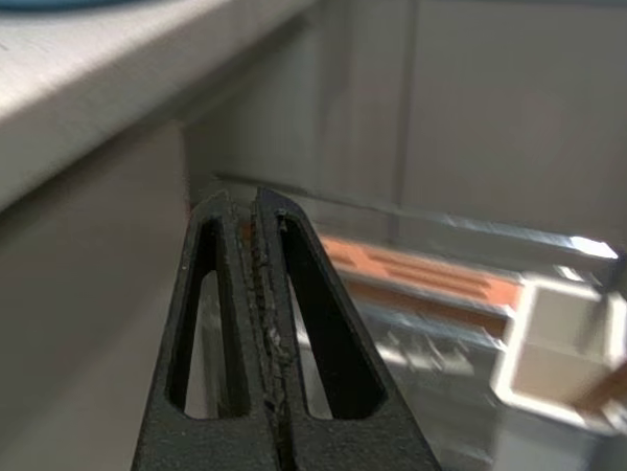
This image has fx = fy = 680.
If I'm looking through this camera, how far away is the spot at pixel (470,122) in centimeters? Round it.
76

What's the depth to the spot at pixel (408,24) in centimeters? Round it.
73

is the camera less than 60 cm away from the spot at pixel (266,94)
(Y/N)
N

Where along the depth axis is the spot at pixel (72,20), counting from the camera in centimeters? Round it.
40

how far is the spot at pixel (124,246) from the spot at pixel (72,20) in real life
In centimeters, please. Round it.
15

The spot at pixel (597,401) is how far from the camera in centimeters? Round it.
50

